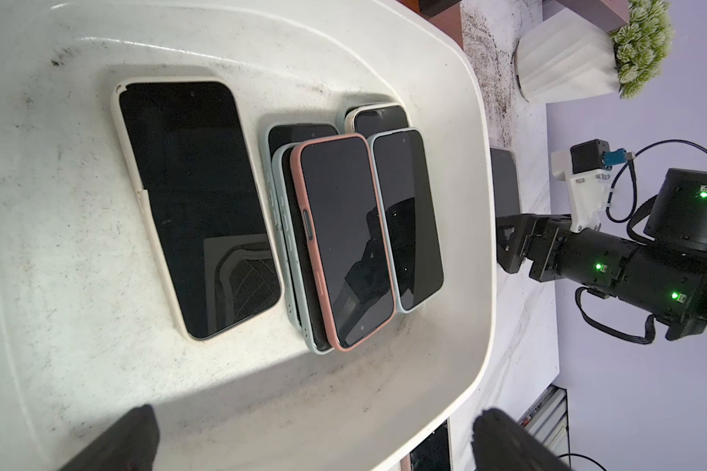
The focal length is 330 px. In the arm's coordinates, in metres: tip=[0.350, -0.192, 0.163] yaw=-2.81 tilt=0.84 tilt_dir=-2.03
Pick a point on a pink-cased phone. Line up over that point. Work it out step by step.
Pink-cased phone: pixel (345, 137)
Going straight down, the gripper lands at: (178, 341)
Gap right in the picture ~ 0.109 m
Gap up in the picture ~ 0.139 m
Picture right, in the arm's axes = (cos(yaw), sin(yaw)) = (cos(-2.81), sin(-2.81)) = (-0.946, -0.326)
Picture up, in the arm's axes = (-sin(yaw), cos(yaw)) = (0.326, -0.946)
Move = gap right * picture right + gap up * picture up = 0.109 * (-0.946, -0.326) + 0.139 * (0.326, -0.946) = (-0.058, -0.167) m
New position = tip + move = (0.350, -0.192) + (-0.058, -0.167) = (0.292, -0.359) m
Length of the move = sqrt((-0.058)**2 + (-0.167)**2) = 0.177 m
Lined up already (within 0.02 m)? 0.177 >= 0.02, so no
